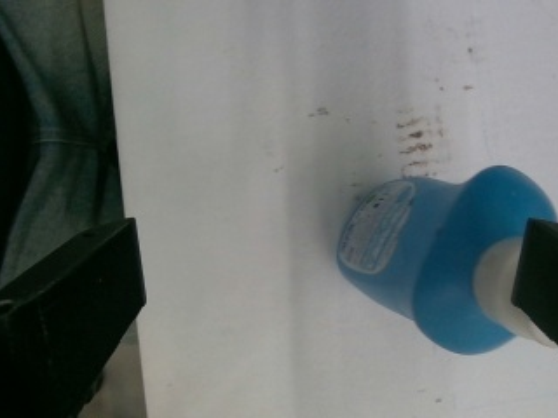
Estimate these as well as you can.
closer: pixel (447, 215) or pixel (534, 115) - Pixel (447, 215).
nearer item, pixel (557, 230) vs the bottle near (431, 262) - Pixel (557, 230).
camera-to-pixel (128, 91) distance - 297 mm.
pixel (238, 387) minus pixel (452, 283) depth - 155 mm.
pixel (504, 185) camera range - 157 mm.
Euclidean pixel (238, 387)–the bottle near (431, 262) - 215 mm.
